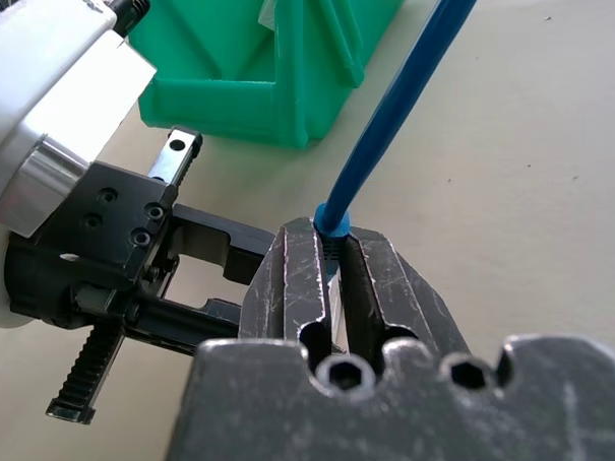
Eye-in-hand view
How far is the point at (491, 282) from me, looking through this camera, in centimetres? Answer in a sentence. The point at (491, 282) is at a depth of 13.7 cm.
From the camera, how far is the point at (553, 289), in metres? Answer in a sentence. The distance between the lens and the point at (553, 289) is 0.128 m.
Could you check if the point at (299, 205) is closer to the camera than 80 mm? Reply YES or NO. NO.
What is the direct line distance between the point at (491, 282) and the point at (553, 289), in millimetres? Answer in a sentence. A straight line from the point at (491, 282) to the point at (553, 289) would be 18 mm long.
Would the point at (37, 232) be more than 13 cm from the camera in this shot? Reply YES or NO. NO.
